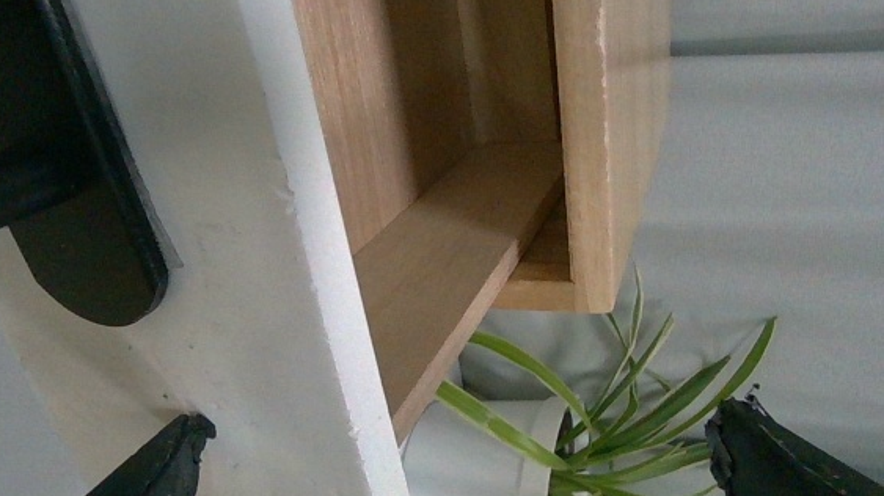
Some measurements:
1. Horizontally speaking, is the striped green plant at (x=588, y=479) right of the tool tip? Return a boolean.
true
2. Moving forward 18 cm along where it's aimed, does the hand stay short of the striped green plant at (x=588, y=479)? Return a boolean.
true
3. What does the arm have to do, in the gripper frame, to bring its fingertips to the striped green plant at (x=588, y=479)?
right: 14.7 cm; down: 29.8 cm; forward: 25.9 cm
